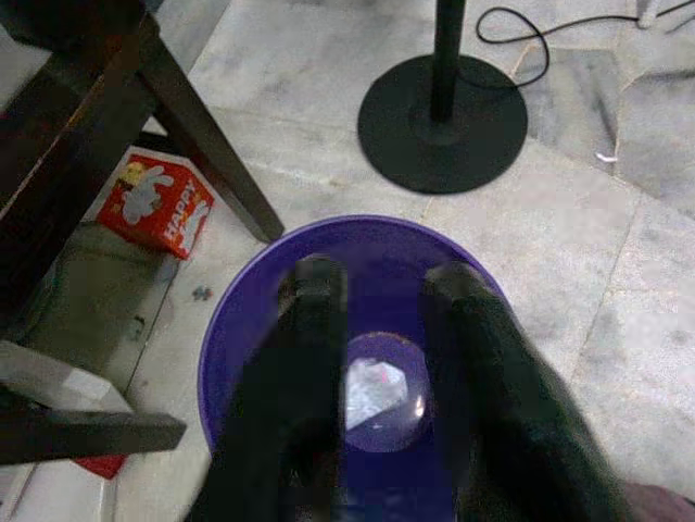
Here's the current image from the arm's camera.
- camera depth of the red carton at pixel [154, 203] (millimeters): 685
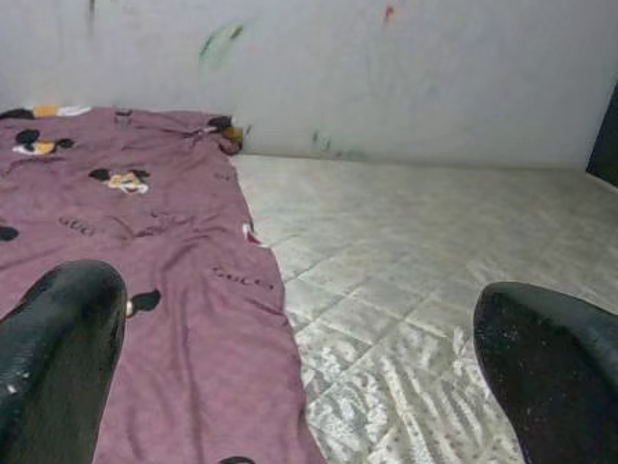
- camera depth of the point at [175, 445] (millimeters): 522
